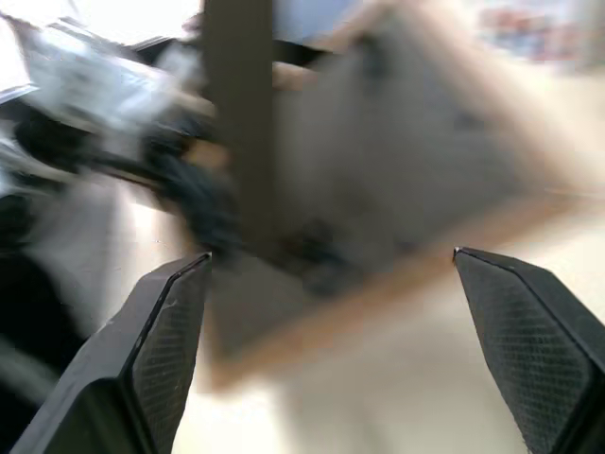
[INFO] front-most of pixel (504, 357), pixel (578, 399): Pixel (578, 399)
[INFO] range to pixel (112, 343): 6.2 cm
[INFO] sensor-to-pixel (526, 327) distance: 7.2 cm
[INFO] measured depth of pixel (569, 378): 6.0 cm
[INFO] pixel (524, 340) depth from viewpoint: 7.2 cm
